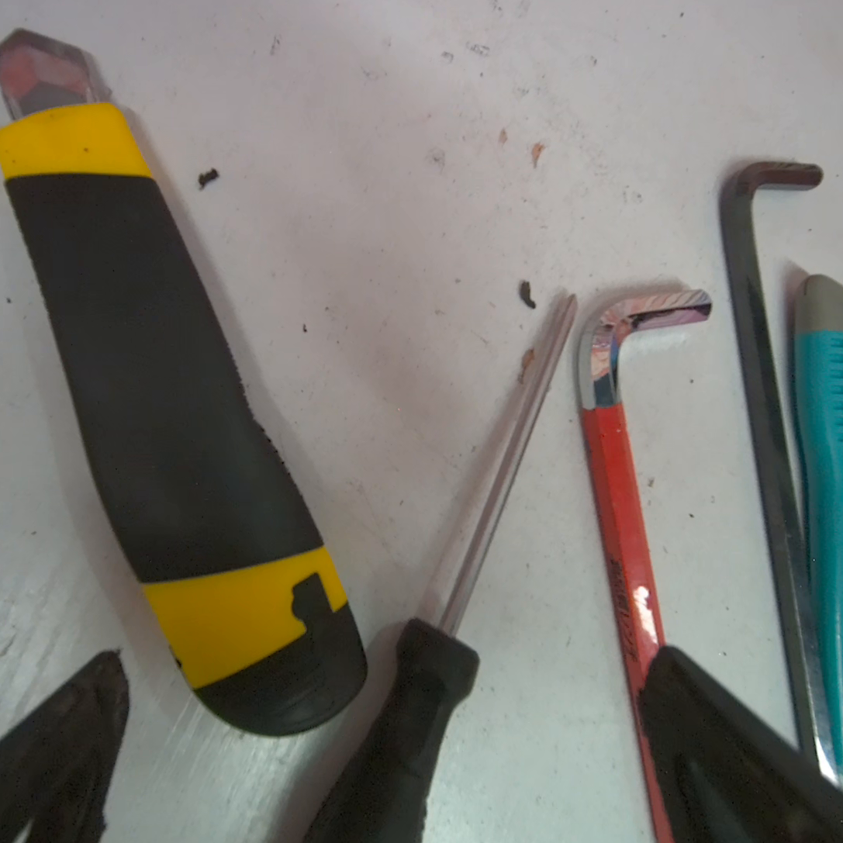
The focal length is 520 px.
In the camera image, which side of the yellow-and-black utility knife at (163, 414), left or right, is the one farther from the gripper? Answer: Left.
Reading the photo as a north-up map, which of the yellow-and-black utility knife at (163, 414) or the black-handled screwdriver at (409, 720) would you reach first when walking in from its southern edge? Answer: The black-handled screwdriver.
If this photo were flipped upside down, would the yellow-and-black utility knife at (163, 414) appear below the black-handled screwdriver at (409, 720)? Answer: Yes.
If the black-handled screwdriver at (409, 720) were turned to face the yellow-and-black utility knife at (163, 414), would it be facing to the right or left in the photo? Answer: Left.
